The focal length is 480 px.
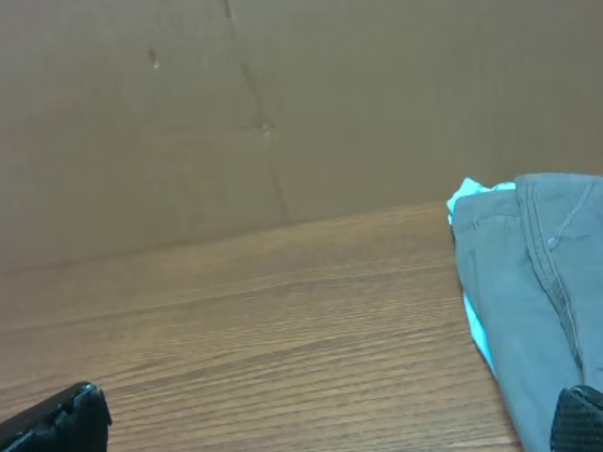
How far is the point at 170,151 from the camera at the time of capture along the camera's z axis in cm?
61.5

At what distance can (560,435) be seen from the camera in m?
0.090

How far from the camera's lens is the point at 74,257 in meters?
0.705

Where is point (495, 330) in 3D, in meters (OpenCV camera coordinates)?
(0.131, 0.070, 0.315)

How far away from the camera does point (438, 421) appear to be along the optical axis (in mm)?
304

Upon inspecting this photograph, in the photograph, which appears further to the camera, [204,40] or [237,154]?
[237,154]

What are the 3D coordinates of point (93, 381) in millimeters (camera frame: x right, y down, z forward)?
(-184, 139, 434)

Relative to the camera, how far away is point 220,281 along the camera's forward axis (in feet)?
1.804

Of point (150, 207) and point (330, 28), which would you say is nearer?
point (330, 28)

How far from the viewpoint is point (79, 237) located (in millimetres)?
688

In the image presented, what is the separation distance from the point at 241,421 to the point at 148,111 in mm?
399

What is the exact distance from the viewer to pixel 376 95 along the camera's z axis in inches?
22.13

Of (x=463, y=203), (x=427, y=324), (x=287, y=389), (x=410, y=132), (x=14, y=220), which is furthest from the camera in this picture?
(x=14, y=220)

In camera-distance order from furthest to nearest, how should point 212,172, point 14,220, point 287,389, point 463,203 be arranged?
point 14,220 → point 212,172 → point 463,203 → point 287,389

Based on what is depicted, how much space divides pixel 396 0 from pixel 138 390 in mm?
463

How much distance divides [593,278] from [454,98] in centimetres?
31.1

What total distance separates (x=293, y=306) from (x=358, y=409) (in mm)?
155

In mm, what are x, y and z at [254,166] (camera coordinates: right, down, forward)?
(-58, -76, 616)

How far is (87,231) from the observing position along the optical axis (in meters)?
0.682

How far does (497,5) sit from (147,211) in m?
0.496

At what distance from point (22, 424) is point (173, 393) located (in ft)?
1.121

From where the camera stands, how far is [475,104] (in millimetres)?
557

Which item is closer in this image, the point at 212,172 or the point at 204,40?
the point at 204,40
